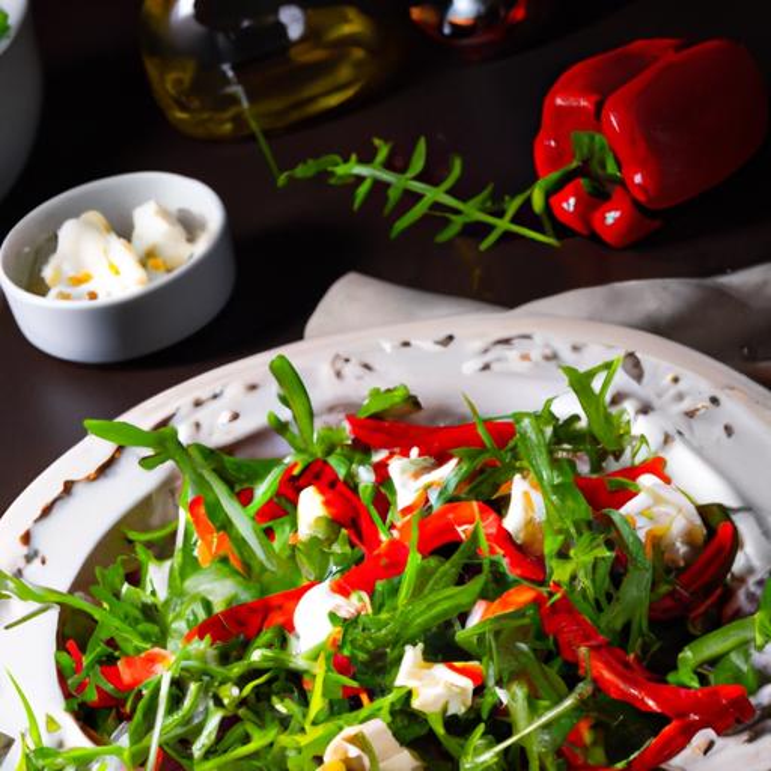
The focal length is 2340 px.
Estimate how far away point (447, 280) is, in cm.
92.3
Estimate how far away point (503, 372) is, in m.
0.761
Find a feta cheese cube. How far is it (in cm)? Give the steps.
Location: (434, 684)
Edges: (401, 663), (469, 707)
Size in the image = sqrt((469 - 401)^2 + (707 - 663)^2) = 81 px
Physical size ≈ 2.3 cm
Depth = focal length * physical size / size in the image = 2340 * 2.3 / 81 = 66.4 cm
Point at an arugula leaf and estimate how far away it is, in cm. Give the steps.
Location: (420, 191)
Edges: (303, 161), (556, 240)
Size in the image = sqrt((556 - 303)^2 + (240 - 161)^2) = 265 px
Physical size ≈ 10.2 cm
Depth = focal length * physical size / size in the image = 2340 * 10.2 / 265 = 90.1 cm
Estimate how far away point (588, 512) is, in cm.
68.2
